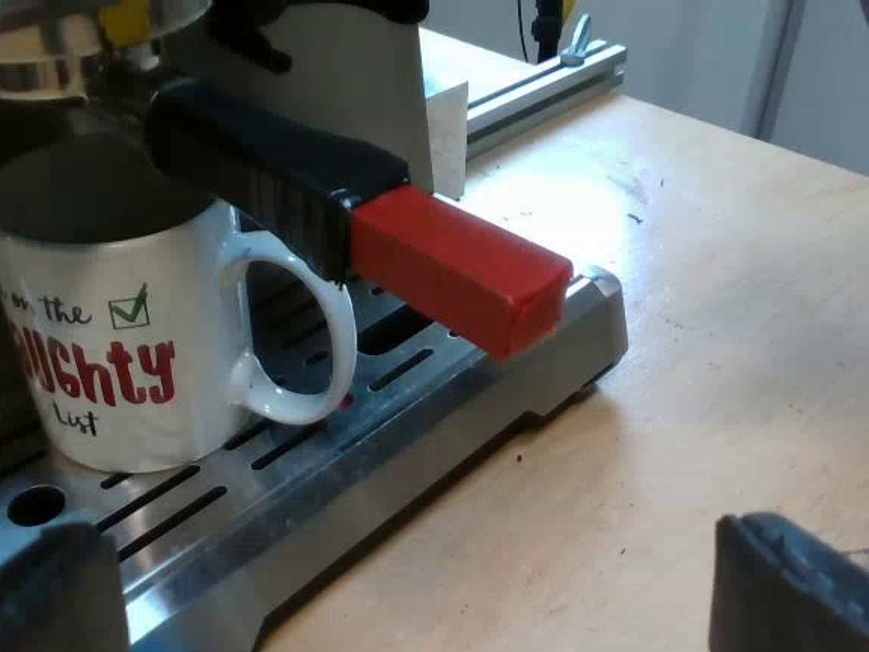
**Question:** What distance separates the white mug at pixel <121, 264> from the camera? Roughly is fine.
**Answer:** Approximately 273 millimetres.

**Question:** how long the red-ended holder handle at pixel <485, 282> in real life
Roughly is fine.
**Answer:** Approximately 48 millimetres.

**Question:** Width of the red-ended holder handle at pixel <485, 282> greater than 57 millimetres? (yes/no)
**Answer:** No.

